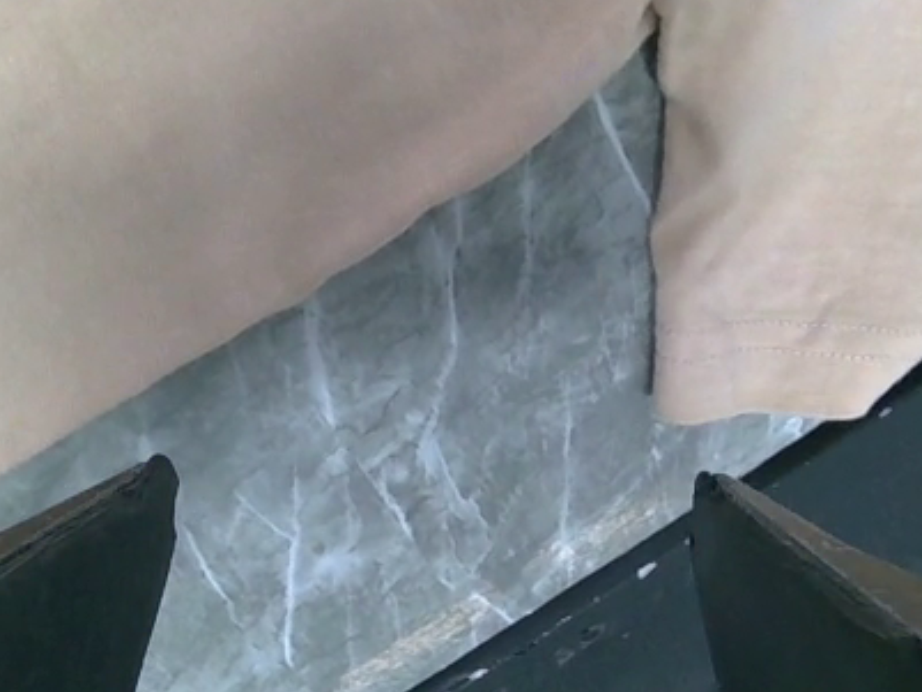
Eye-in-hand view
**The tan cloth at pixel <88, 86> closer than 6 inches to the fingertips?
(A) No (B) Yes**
B

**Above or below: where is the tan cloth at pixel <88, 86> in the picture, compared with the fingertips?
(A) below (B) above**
B

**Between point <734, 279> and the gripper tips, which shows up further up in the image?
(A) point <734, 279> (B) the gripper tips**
A

